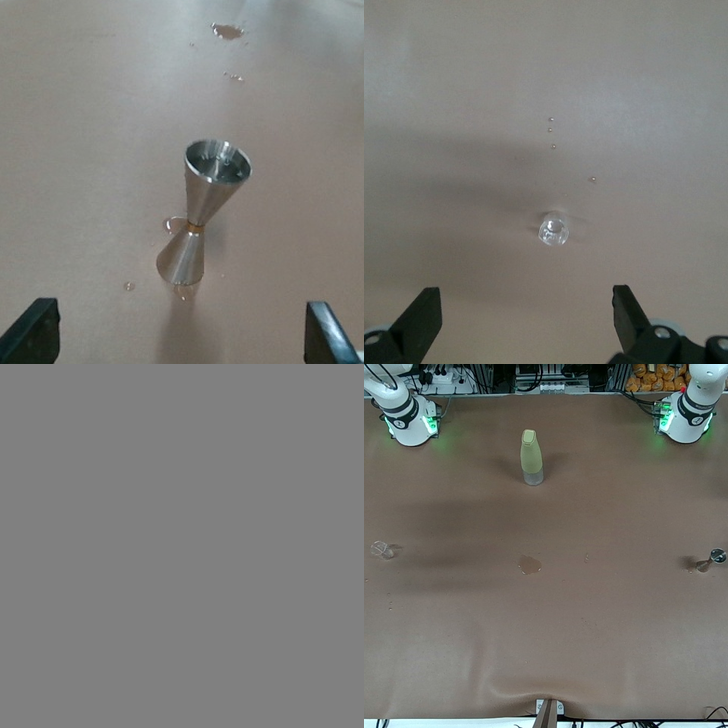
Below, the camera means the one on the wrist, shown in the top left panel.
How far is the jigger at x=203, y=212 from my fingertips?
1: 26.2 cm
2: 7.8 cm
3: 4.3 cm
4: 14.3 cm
4
